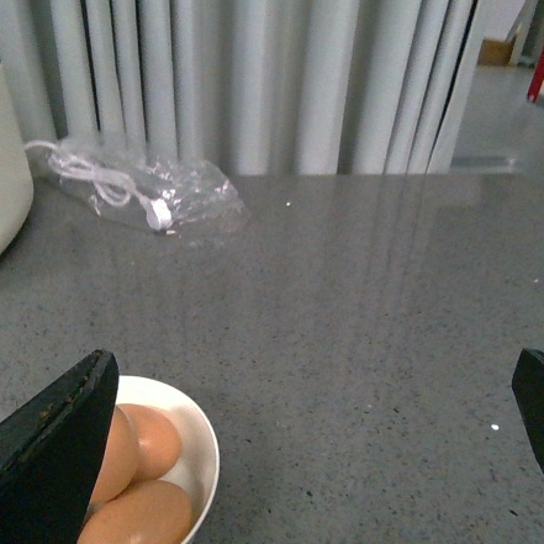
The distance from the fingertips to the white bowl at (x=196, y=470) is 19.4 centimeters.
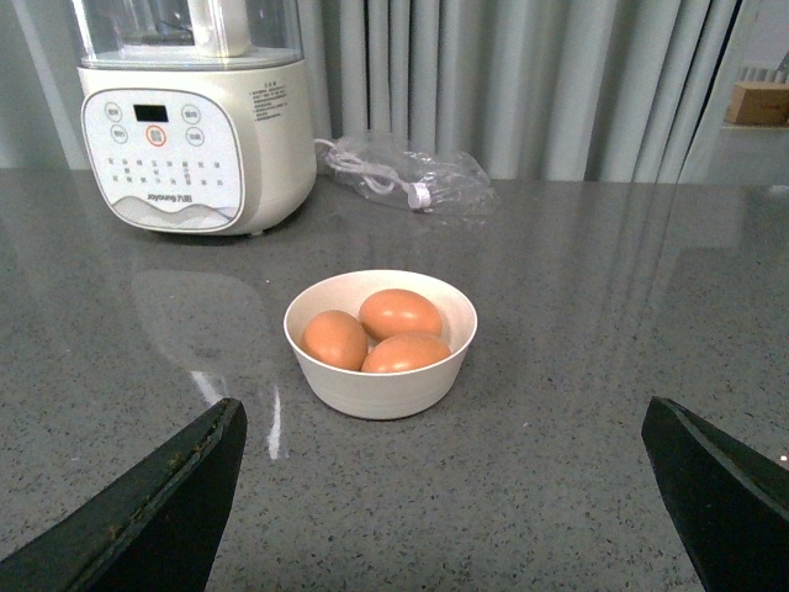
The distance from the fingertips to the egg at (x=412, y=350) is 17.7 centimeters.
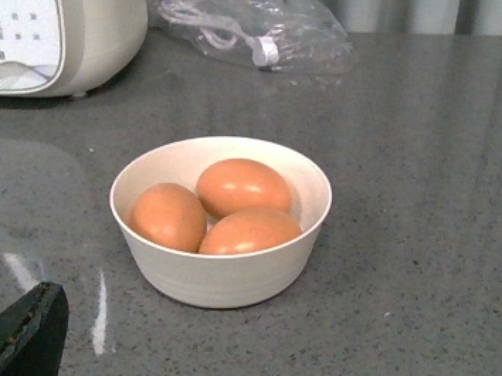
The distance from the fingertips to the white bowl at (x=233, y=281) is 17.3 centimeters.
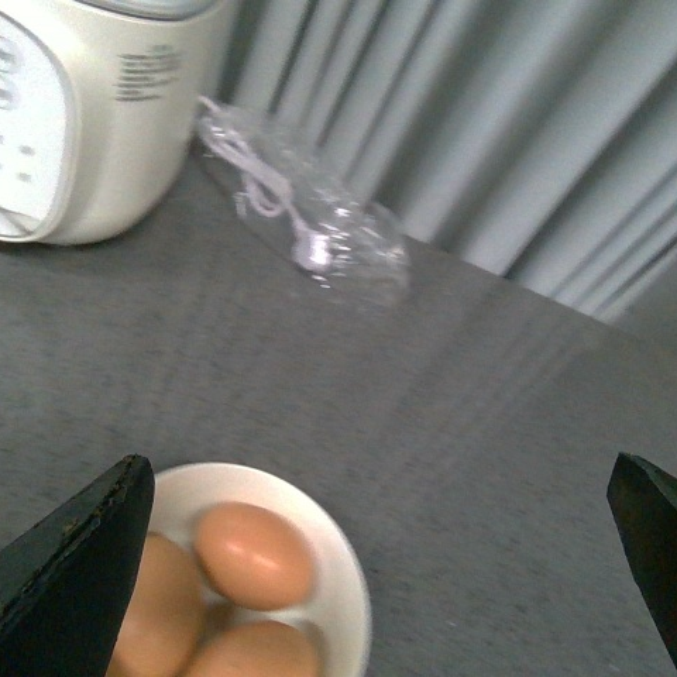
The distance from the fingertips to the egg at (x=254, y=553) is 16.2 centimeters.
